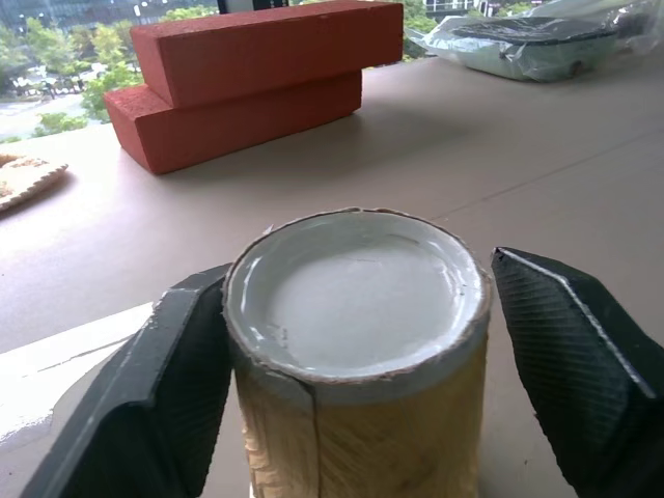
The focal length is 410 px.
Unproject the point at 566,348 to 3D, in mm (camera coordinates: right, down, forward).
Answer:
(40, 17, 69)

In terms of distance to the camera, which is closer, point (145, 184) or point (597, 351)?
point (597, 351)

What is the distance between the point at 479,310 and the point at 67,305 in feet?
0.749

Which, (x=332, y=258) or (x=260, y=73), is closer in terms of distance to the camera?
(x=332, y=258)

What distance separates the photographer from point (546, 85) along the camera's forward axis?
49.4 centimetres

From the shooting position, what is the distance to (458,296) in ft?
0.257

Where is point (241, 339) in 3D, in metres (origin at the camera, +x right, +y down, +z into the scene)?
(-0.016, 0.016, 0.072)

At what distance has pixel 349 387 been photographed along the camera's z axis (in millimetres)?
64

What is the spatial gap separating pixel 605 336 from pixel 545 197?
237mm

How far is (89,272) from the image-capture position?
24.9 cm

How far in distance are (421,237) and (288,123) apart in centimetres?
32.9

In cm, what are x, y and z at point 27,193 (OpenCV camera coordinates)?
(-24.0, -4.5, 32.1)

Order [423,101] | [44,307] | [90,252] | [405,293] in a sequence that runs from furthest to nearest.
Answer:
[423,101]
[90,252]
[44,307]
[405,293]

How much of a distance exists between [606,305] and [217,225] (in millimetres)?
251

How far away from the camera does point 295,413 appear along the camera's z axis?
7.0 cm

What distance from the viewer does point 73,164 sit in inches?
15.42

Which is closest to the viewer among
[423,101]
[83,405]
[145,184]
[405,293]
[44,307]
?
[83,405]

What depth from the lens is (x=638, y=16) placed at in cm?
56.4

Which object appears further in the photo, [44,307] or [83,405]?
[44,307]

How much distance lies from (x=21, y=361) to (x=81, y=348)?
27 millimetres

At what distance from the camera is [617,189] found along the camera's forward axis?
0.886 feet

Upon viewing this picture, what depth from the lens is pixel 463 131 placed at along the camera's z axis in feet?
1.275

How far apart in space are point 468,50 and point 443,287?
573 mm
